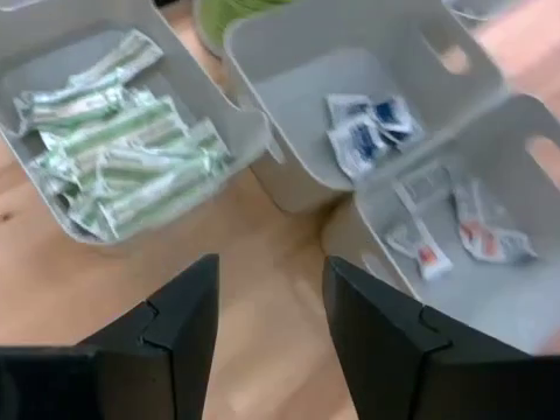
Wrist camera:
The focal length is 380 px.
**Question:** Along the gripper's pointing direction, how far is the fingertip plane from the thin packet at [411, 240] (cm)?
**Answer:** The thin packet at [411, 240]: 19.0 centimeters.

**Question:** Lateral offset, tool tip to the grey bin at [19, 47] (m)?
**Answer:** Something like 0.179 meters to the left.

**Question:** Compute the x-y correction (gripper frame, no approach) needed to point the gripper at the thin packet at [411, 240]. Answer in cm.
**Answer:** Shift 13.3 centimeters to the right and 7.3 centimeters down.

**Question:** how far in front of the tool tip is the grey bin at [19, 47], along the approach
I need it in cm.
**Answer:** 21.5 centimeters ahead.

